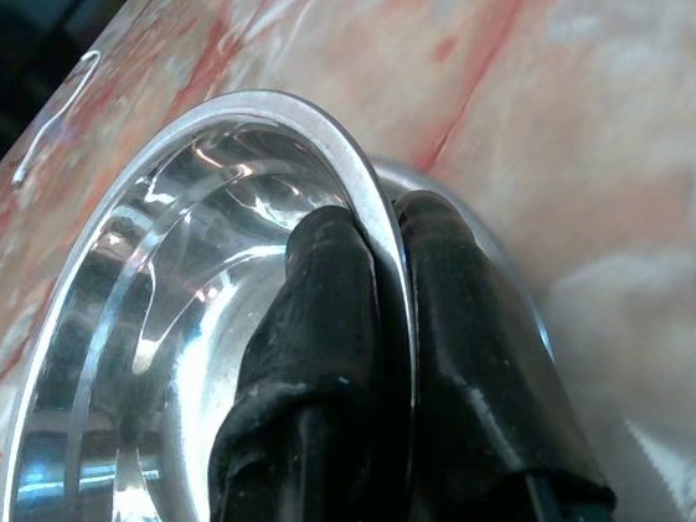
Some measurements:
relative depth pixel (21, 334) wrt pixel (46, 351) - 18.7 cm.
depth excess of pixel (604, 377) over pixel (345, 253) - 4.4 cm.
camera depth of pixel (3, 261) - 47.4 cm.
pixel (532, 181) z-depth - 15.3 cm.
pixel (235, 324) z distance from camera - 16.7 cm.
